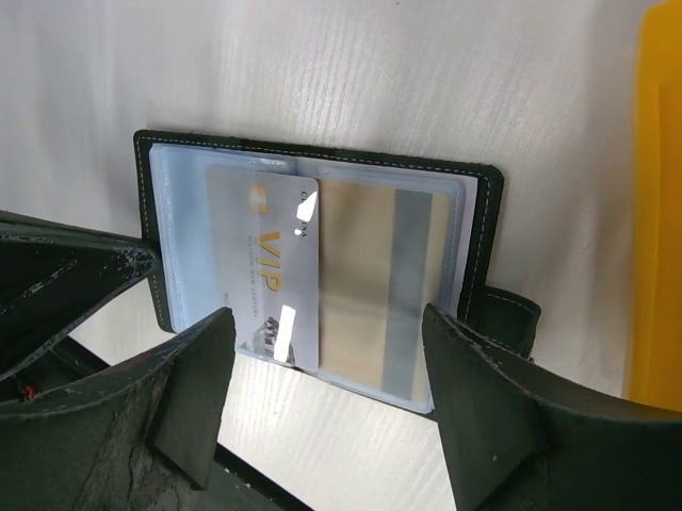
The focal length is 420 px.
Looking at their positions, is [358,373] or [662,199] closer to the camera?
[662,199]

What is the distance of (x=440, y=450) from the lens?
17.8 centimetres

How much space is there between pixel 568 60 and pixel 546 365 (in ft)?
0.323

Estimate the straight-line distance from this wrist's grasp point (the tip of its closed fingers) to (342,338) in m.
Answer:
0.028

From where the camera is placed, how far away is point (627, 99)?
112 mm

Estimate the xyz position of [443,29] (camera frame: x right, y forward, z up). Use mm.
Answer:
(32, 127, 71)

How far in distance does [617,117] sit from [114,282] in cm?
20.8

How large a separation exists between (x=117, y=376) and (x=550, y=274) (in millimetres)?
126

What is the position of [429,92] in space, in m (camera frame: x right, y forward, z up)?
(0.029, 0.135, 0.054)

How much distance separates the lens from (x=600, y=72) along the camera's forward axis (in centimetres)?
11.3

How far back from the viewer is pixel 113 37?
0.188 metres

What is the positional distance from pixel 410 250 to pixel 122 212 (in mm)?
162

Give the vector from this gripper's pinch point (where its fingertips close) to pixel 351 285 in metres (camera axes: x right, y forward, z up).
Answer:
(0.008, 0.013, 0.010)

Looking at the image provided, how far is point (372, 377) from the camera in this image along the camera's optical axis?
17.8 cm

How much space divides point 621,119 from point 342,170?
0.087 meters

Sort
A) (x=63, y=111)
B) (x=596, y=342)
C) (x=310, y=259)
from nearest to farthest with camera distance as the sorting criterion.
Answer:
(x=596, y=342), (x=310, y=259), (x=63, y=111)

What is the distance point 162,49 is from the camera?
17.7cm

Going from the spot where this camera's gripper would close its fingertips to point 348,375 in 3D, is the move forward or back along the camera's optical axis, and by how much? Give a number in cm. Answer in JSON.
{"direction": "forward", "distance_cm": 3.4}

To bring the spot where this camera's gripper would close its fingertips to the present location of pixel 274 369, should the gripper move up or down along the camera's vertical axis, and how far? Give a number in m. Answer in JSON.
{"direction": "down", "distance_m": 0.035}

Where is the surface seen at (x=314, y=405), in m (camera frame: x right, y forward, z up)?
(-0.013, 0.204, -0.071)

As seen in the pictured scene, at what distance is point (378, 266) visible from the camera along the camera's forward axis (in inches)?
6.10

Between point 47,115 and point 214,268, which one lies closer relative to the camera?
point 214,268

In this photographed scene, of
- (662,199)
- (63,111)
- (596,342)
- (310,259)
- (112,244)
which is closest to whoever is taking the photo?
(662,199)

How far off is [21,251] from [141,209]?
2.23 inches

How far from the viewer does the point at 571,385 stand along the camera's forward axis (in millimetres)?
82

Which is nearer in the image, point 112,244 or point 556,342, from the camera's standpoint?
point 556,342

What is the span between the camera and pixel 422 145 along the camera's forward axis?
0.141m
